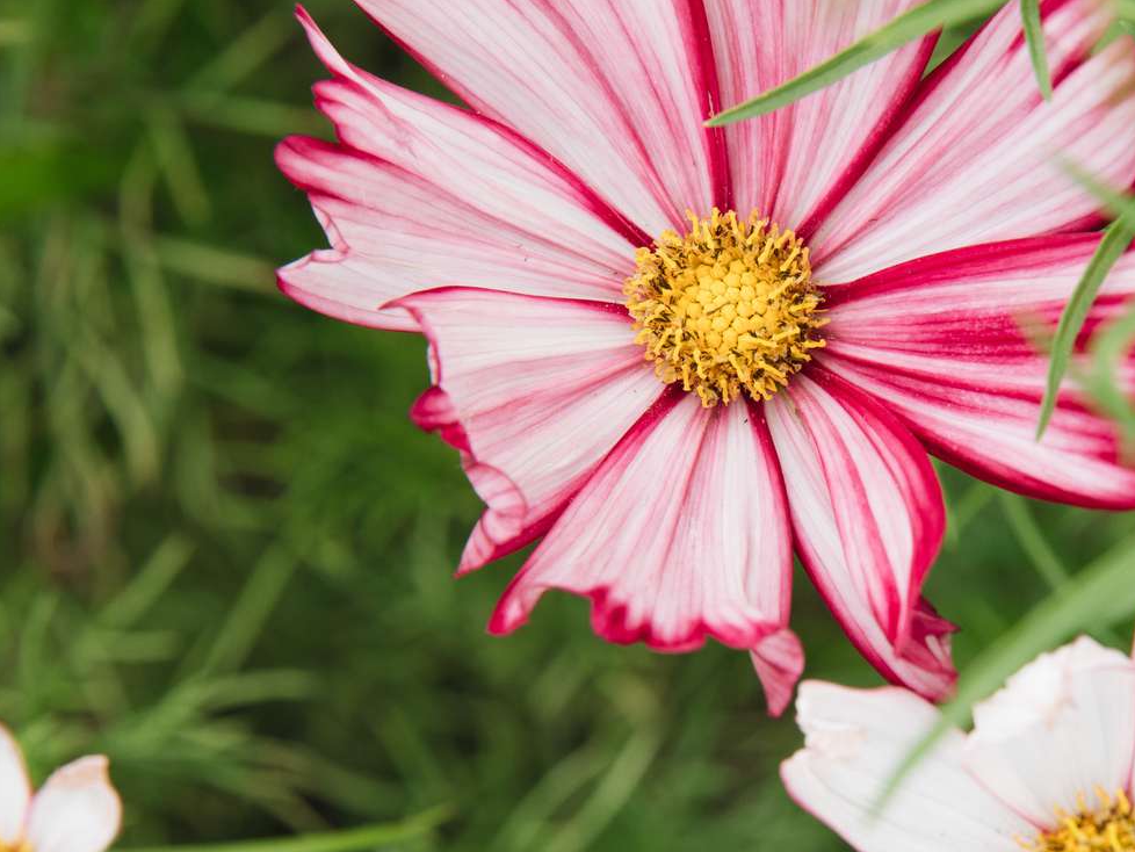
the yellow disc floret @ 725,307 grasp width: 0.016 metres
range to the yellow disc floret @ 725,307: 0.188 metres
